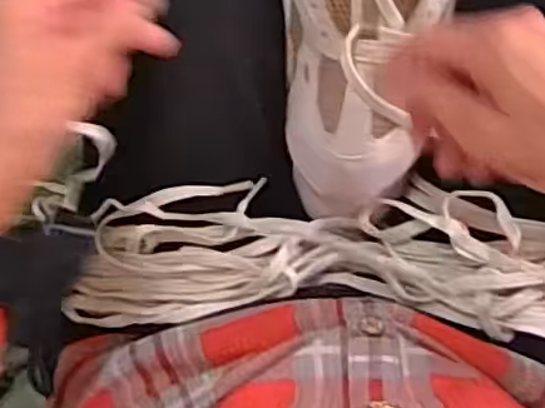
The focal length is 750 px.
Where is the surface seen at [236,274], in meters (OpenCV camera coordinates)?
(-0.022, 0.042, 0.450)

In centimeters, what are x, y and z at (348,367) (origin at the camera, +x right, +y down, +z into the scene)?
(3.6, 7.8, 35.9)

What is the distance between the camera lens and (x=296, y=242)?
46.8 cm

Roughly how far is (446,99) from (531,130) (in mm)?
41

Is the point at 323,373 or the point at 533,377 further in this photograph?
the point at 533,377

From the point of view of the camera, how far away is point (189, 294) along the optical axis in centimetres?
44.7

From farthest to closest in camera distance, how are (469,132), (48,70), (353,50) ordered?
(353,50) → (48,70) → (469,132)

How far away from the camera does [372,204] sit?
0.47 m

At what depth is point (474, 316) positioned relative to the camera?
0.43 metres

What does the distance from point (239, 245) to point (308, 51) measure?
12.3cm

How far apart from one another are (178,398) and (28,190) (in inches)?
5.28

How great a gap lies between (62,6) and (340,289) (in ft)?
0.78

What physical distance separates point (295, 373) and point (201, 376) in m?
0.07

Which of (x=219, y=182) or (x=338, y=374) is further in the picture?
(x=219, y=182)

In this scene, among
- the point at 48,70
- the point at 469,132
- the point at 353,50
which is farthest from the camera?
the point at 353,50

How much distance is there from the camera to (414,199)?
0.47 metres

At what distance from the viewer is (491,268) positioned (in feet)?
1.39

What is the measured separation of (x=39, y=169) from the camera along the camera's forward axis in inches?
14.75

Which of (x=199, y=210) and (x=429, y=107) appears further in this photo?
(x=199, y=210)

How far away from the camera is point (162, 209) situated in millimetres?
435

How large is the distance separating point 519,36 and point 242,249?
0.691 ft

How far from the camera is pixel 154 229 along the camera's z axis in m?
0.43

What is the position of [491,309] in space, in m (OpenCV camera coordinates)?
(0.122, 0.059, 0.422)
